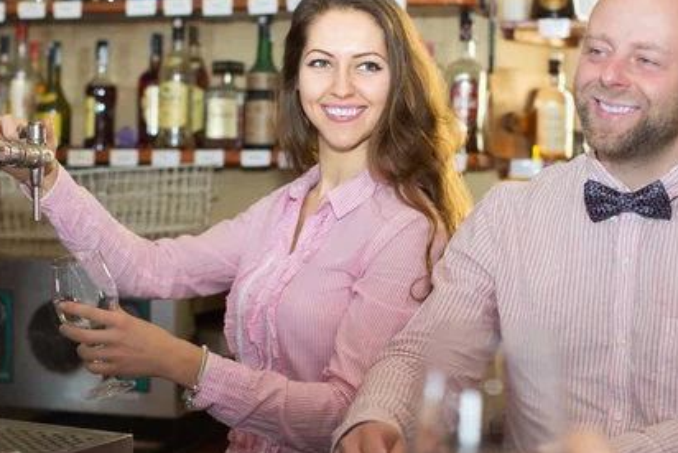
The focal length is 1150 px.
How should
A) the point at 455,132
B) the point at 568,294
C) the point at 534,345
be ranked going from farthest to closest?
the point at 455,132 → the point at 568,294 → the point at 534,345

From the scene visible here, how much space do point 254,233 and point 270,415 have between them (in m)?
0.47

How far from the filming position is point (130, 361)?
1637mm

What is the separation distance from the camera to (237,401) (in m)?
1.83

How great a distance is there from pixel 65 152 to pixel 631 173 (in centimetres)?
204

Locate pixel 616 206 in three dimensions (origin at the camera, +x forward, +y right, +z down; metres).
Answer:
(1.85, 0.44, -0.03)

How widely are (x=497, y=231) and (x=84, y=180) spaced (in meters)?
1.84

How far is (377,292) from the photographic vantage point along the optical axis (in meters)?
1.92

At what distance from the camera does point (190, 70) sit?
3504 mm

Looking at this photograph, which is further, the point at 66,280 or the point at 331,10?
the point at 331,10

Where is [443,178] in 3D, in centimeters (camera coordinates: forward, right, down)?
(211, 19, -9)

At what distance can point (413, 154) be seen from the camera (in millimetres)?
2087

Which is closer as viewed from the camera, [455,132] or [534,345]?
[534,345]

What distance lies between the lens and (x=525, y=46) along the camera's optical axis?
3551 millimetres

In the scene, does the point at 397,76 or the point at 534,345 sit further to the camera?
the point at 397,76

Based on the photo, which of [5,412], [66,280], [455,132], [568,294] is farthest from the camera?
[5,412]

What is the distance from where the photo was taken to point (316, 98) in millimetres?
2100

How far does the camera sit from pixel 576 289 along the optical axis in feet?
6.15

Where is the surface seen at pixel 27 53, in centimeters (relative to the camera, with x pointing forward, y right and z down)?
(368, -100, -55)

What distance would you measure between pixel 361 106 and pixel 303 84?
0.13 m

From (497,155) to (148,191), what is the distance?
102 centimetres

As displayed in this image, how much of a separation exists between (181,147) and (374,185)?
1475 millimetres

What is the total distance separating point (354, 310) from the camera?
1.91 m
